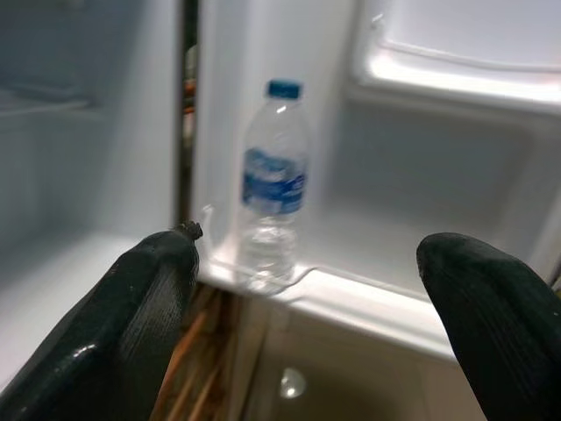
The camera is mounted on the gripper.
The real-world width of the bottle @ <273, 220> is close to 6.4 cm.
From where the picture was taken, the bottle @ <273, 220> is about 37.0 cm away.
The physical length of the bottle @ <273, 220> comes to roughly 22.3 cm.
